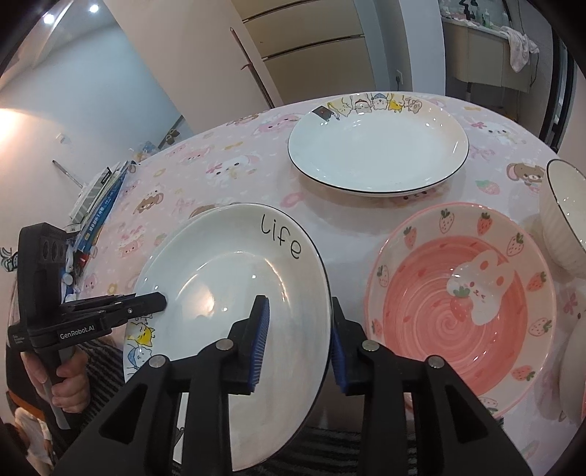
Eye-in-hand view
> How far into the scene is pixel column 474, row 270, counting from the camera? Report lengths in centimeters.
~12.1 cm
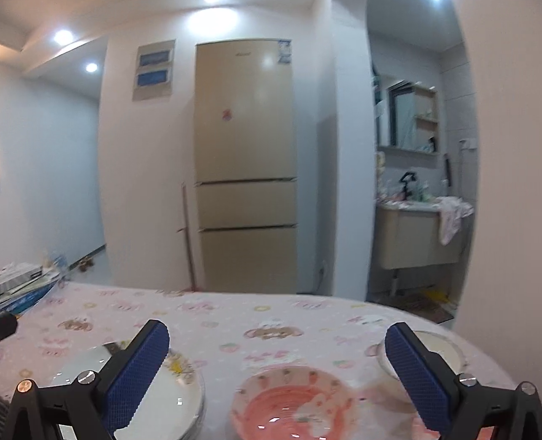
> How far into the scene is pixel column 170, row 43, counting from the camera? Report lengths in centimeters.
~156.6 cm
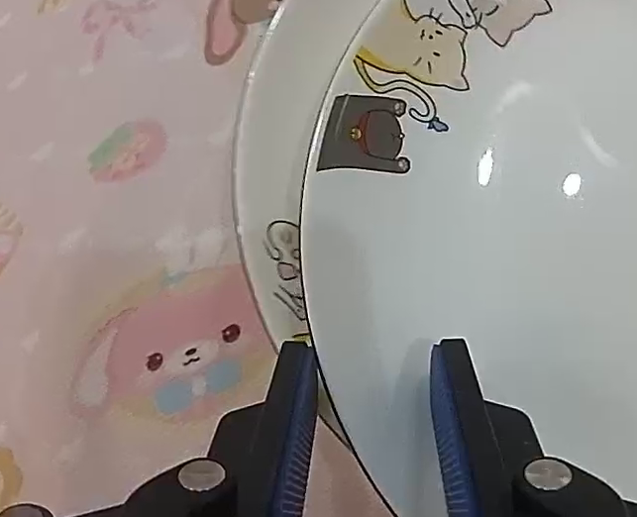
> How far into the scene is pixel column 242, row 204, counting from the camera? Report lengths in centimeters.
~14.7 cm
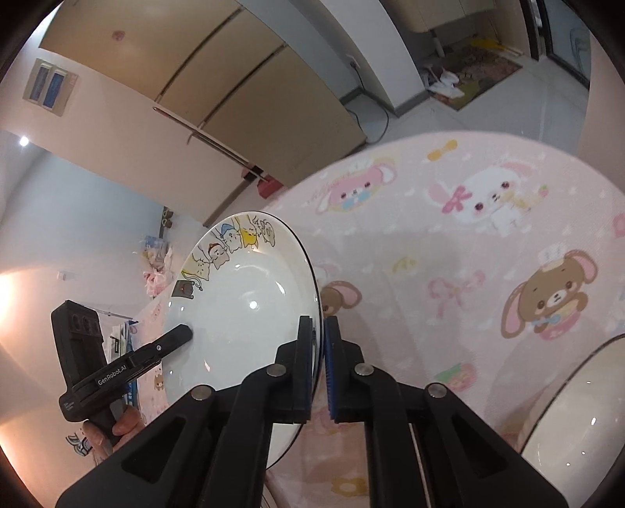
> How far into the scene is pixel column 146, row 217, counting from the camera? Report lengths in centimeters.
~273.6 cm
